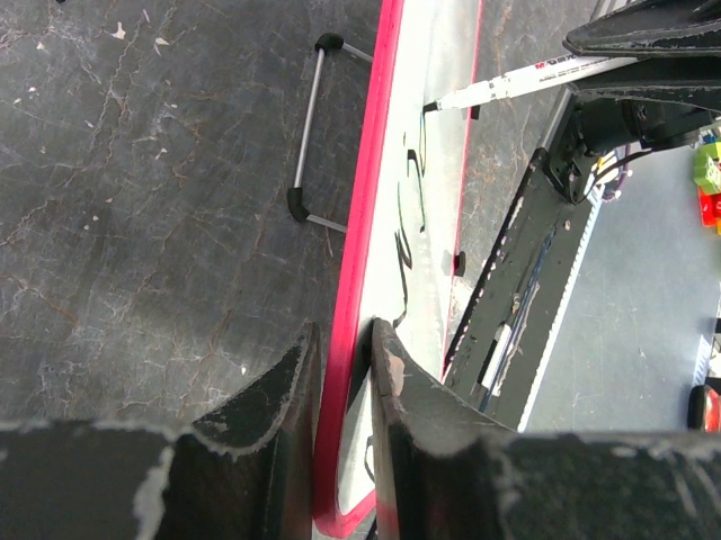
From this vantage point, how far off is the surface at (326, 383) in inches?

Maybe 4.8 inches.

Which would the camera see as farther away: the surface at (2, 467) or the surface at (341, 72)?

Probably the surface at (341, 72).

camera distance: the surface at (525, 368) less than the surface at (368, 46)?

no

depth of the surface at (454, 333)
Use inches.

Roughly 17.7 inches.

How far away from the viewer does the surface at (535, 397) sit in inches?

20.1 inches.

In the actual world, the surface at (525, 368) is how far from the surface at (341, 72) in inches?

The distance is about 13.3 inches.

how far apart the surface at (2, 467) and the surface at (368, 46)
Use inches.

It comes to 17.2 inches.

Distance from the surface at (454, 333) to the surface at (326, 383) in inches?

My estimate is 13.5 inches.

